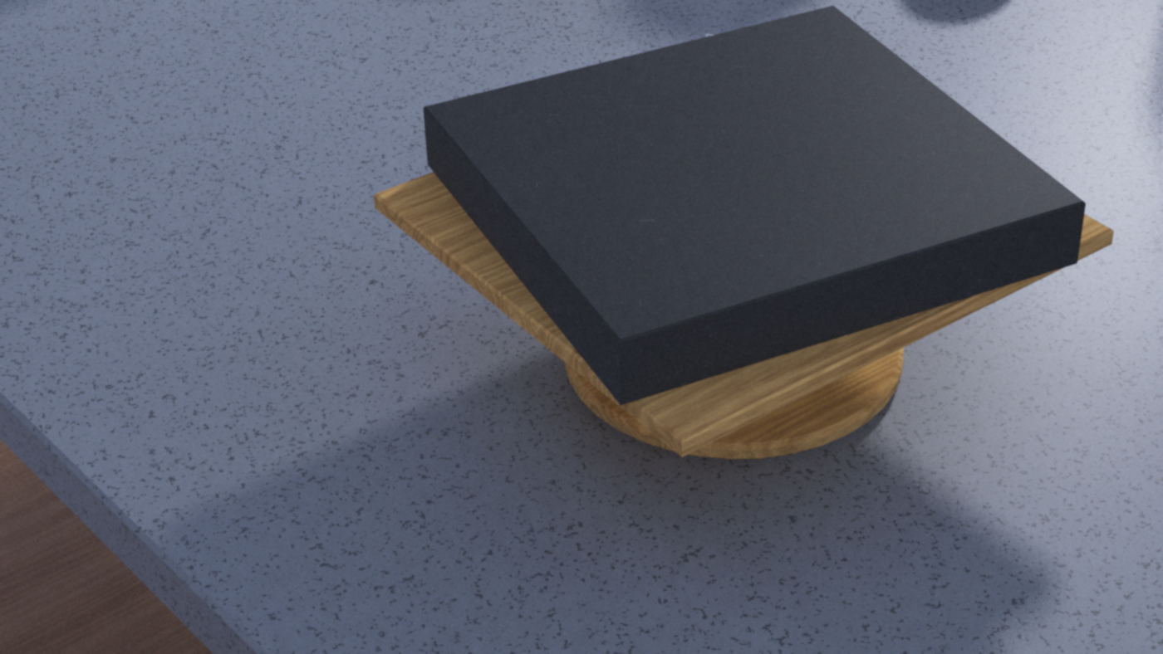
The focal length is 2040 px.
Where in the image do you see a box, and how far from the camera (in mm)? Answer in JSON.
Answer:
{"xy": [744, 197], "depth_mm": 745}

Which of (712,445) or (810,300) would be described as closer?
(810,300)

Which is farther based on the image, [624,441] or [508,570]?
[624,441]

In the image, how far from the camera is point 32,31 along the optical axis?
1.076 m

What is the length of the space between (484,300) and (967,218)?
0.226 metres

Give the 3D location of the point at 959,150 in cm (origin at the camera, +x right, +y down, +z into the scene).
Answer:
(14.2, -6.6, 76.8)

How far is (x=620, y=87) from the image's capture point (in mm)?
813

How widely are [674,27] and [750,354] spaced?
39.5 centimetres

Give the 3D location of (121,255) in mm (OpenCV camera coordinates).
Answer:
(-203, -32, 901)

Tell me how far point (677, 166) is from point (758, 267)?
0.239 feet

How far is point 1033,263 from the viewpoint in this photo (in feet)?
2.437

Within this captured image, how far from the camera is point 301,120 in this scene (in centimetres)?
99.3

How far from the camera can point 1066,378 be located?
812 millimetres

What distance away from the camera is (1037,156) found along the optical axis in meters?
0.950

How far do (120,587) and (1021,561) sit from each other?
1.055 meters

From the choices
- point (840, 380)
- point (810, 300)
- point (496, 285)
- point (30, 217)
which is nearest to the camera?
point (810, 300)

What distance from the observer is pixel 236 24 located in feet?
3.535

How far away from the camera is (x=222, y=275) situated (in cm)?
88.6
